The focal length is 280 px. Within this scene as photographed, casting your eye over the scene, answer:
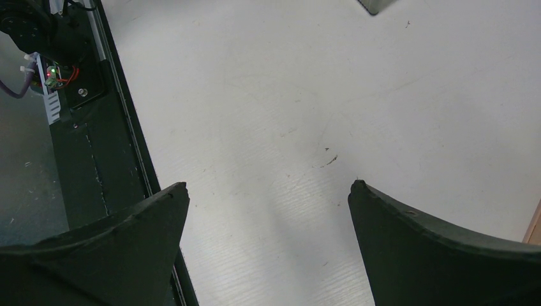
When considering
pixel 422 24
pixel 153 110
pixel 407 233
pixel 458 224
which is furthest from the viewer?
pixel 153 110

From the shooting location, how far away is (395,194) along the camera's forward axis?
0.331 metres

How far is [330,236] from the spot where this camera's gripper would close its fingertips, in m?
0.216

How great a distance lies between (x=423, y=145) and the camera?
33.7cm

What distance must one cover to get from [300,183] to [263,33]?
0.232 metres

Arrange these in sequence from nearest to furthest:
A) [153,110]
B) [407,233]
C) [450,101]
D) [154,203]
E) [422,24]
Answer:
[407,233] < [154,203] < [450,101] < [422,24] < [153,110]

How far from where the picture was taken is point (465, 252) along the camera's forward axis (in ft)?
0.200

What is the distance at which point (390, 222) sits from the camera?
9.9 centimetres

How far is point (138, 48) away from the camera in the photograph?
1.479ft

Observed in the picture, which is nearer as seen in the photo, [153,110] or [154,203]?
[154,203]

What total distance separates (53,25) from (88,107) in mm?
124

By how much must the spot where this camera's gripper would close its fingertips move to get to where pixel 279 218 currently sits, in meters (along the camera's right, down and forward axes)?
(0.012, 0.063, 0.201)

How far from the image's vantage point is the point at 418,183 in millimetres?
329

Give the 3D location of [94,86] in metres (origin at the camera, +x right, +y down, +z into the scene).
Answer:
(-0.286, -0.112, 0.443)

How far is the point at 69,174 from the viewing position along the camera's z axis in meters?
0.424

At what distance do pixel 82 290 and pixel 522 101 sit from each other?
44.4 cm

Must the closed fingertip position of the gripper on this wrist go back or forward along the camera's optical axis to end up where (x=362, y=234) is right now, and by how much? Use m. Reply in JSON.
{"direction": "back", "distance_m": 0.021}

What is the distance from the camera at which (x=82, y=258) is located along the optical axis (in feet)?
0.213

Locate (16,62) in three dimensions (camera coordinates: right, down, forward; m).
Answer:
(-0.464, -0.170, 0.498)

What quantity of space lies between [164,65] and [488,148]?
46.1cm

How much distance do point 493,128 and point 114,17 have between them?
0.597 metres

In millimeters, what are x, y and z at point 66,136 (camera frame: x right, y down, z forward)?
(-331, -30, 440)

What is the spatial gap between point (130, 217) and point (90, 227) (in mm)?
12

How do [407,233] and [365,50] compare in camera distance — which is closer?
[407,233]

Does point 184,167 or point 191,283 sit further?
point 184,167

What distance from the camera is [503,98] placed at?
1.086 ft

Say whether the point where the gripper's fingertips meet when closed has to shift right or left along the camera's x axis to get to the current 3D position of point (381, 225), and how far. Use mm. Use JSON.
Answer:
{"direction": "right", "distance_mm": 44}
